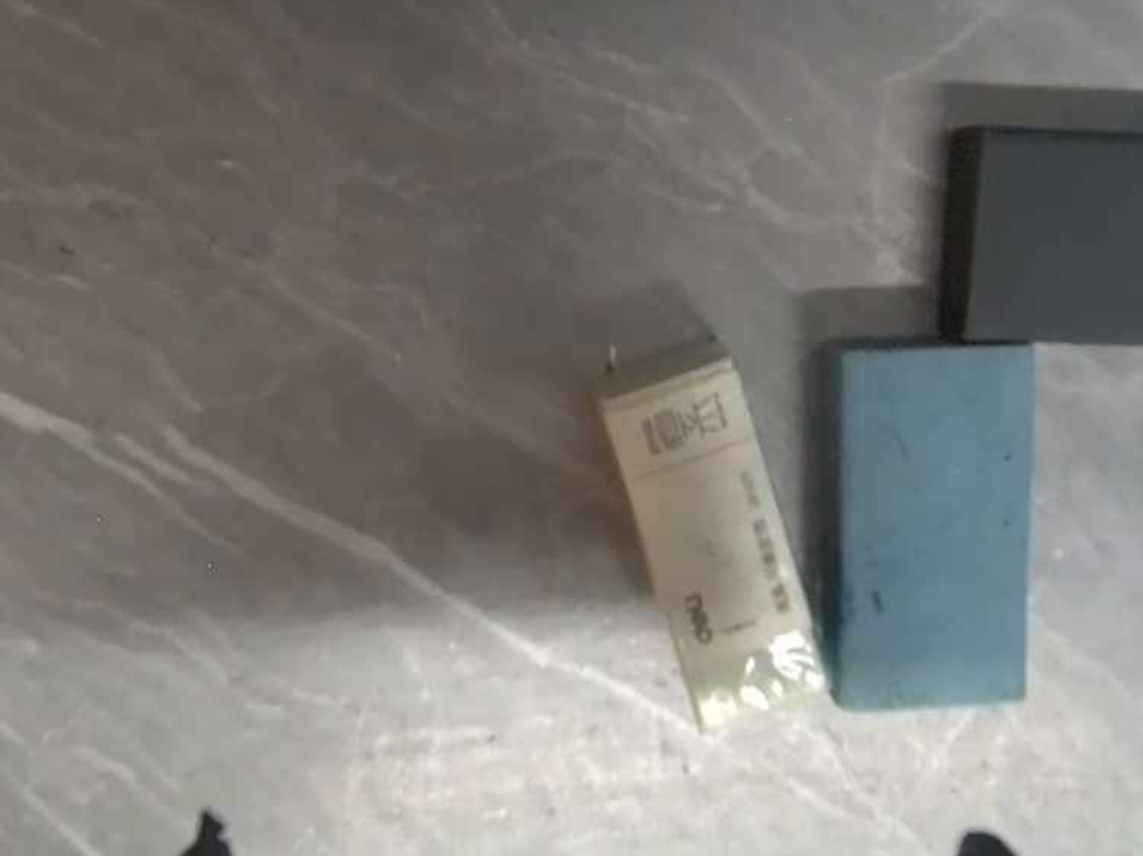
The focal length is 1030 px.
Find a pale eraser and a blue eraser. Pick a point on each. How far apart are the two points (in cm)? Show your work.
Pale eraser: pixel (680, 422), depth ≈ 12.3 cm
Blue eraser: pixel (924, 402), depth ≈ 12.6 cm
Difference across the image ≈ 3.0 cm
Depth difference = 12.6 - 12.3 = 0.3 cm
Total distance = √(difference across the image² + depth difference²) = √(3.0² + 0.3²) = 3.0 cm
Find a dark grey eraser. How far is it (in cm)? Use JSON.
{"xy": [1116, 238], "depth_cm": 12.6}
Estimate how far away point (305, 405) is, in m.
0.133
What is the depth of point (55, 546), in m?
0.134
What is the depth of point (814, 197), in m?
0.133
